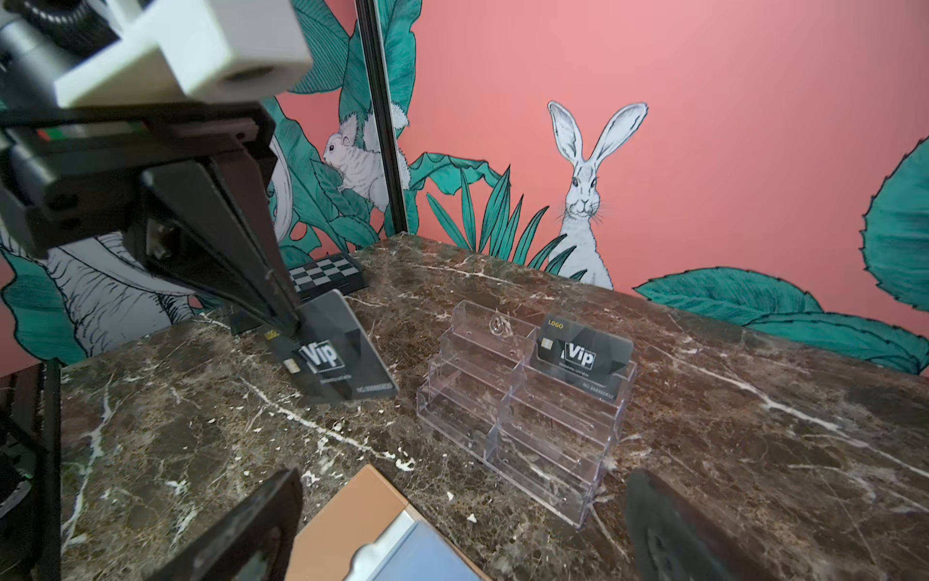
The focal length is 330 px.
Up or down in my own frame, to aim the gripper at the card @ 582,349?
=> Down
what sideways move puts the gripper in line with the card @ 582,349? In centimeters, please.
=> Right 11.5 cm
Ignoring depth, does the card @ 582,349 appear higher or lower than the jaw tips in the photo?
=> Higher
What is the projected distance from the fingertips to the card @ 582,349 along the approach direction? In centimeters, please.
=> 19.9 cm
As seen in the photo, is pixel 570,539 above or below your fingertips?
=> Below
